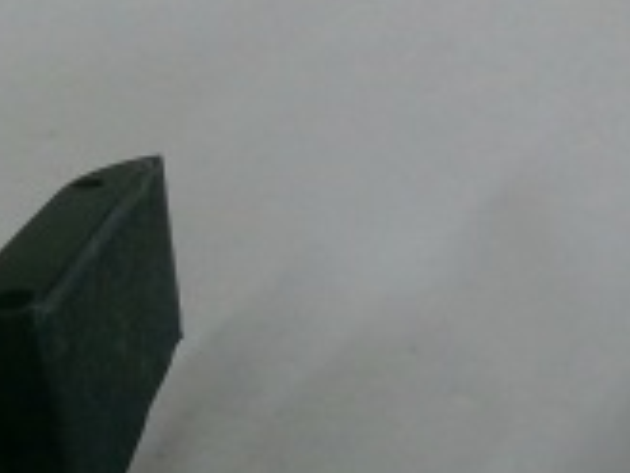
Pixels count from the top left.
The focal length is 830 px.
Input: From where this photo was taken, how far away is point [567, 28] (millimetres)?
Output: Around 157 mm.
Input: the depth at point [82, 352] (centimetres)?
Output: Around 7.8 cm.
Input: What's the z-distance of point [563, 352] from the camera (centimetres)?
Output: Around 12.6 cm.
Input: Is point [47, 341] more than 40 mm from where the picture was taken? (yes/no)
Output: Yes.
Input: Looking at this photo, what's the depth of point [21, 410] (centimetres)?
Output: Around 7.4 cm.
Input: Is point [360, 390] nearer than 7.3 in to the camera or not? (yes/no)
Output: Yes.
